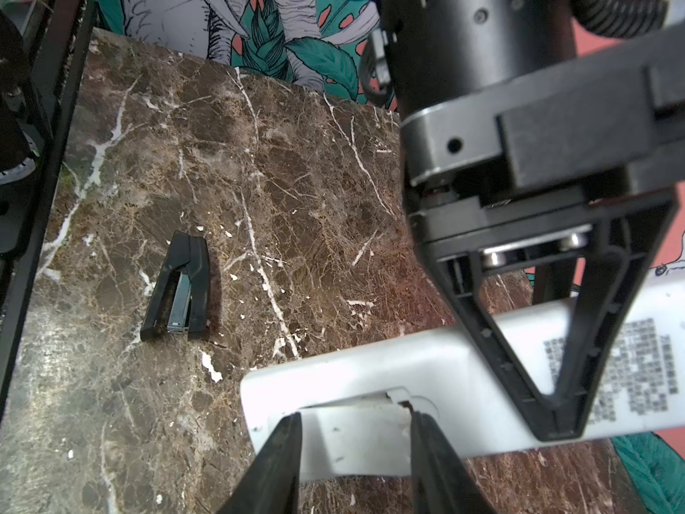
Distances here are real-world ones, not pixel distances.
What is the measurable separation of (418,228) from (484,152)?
28 mm

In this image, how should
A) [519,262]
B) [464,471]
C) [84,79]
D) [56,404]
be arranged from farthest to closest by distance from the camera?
[84,79]
[56,404]
[519,262]
[464,471]

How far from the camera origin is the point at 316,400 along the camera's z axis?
11.7 cm

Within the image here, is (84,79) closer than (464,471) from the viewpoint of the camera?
No

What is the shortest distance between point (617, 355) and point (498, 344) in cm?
4.3

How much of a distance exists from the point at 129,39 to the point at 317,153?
12.30 inches

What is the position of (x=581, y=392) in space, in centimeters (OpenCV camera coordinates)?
(8.0, 4.3, 9.2)

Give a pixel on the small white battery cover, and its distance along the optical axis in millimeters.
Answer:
[354,444], 113 millimeters

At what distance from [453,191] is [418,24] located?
0.159 ft

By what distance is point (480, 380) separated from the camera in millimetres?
104

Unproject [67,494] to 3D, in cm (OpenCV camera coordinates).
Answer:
(-19.7, 16.0, 20.9)

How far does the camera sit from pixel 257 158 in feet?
1.432

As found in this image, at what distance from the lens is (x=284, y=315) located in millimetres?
334

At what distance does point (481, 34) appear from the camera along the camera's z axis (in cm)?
7.8

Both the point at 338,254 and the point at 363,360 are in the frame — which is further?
the point at 338,254

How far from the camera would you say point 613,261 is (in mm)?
79

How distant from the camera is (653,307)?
92mm

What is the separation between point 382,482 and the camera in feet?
0.942
